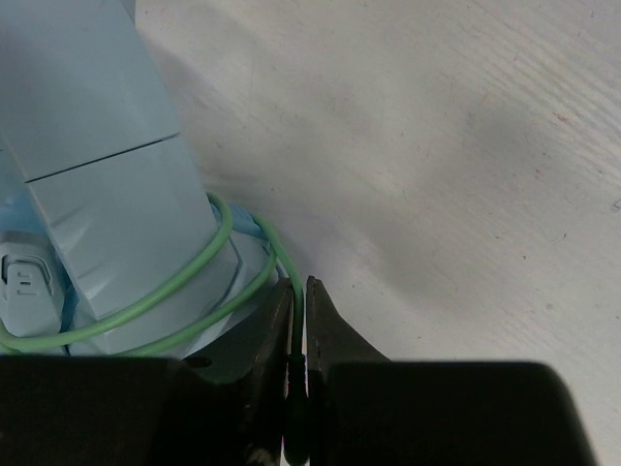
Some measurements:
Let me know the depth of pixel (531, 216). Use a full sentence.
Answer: From the lens, pixel (531, 216) is about 166 mm away.
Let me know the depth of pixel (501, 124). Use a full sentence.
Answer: From the lens, pixel (501, 124) is about 163 mm away.
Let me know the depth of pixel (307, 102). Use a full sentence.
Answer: From the lens, pixel (307, 102) is about 194 mm away.
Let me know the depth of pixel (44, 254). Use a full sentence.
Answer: From the lens, pixel (44, 254) is about 132 mm away.
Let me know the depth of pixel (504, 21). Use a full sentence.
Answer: From the lens, pixel (504, 21) is about 154 mm away.
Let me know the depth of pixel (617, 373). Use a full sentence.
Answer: From the lens, pixel (617, 373) is about 165 mm away.
